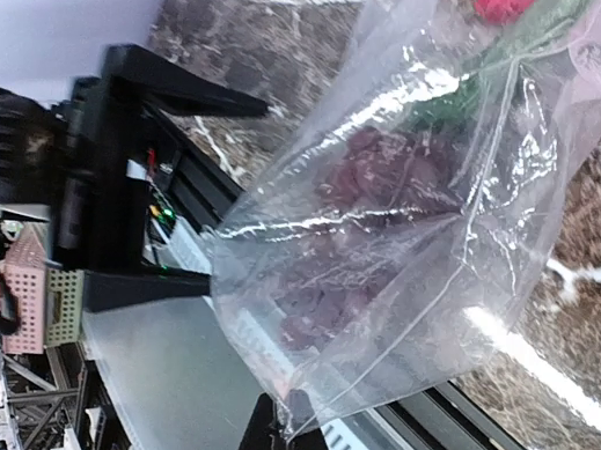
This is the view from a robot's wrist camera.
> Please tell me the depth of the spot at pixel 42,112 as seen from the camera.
Approximately 0.120 metres.
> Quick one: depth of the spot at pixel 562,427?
Approximately 0.180 metres.
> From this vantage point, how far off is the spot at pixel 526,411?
Approximately 0.197 metres.
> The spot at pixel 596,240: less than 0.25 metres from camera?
Yes.
